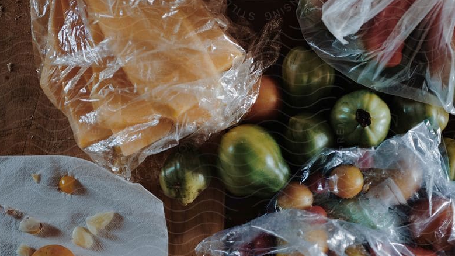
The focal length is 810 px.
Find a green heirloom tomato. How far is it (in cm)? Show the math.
Location: (251, 162)
Edge pixels: (225, 132), (276, 192)
Size in pixels = sqrt((276 - 225)^2 + (192 - 132)^2) = 79 px
Actual size: about 6.6 cm
Distance from the camera = focal length * actual size / size in pixels = 810 * 6.6 / 79 = 67.7 cm
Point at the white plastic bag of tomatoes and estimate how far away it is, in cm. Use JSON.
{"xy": [355, 241], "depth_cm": 67.3}
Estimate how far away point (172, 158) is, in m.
0.69
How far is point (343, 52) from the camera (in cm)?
66.5
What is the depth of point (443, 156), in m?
0.69
